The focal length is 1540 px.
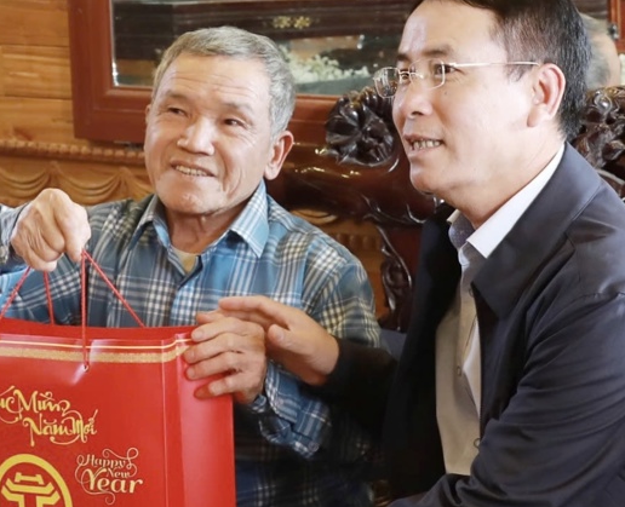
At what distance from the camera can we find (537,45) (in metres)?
1.80

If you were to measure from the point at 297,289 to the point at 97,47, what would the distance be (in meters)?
0.93

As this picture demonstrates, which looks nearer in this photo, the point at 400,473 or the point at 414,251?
the point at 400,473

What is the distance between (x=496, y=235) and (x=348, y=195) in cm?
63

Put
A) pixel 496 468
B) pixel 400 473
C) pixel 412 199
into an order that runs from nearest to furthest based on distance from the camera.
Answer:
pixel 496 468
pixel 400 473
pixel 412 199

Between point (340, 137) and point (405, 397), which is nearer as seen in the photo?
point (405, 397)

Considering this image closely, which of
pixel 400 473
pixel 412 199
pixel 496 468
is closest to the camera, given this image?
pixel 496 468

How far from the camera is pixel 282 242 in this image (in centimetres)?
216

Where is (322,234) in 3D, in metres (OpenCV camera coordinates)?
(0.01, -0.03, 2.18)

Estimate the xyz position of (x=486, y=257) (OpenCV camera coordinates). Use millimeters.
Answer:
(202, 4, 1803)

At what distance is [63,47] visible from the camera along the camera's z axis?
2919 millimetres

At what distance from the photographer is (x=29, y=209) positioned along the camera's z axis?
77.9 inches

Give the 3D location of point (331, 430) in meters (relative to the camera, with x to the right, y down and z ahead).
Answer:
(0.03, 0.24, 2.08)

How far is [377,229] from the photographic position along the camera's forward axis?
2481 mm

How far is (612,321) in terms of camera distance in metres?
1.64

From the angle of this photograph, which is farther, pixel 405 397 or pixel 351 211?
pixel 351 211

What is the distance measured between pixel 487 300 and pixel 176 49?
0.67 metres

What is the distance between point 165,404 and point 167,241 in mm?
451

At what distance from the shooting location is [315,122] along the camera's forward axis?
8.44 feet

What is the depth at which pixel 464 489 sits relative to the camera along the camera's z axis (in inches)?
65.7

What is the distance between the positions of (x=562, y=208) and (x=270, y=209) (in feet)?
1.77

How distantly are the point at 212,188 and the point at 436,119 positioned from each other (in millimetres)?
425

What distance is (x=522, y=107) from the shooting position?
5.91ft
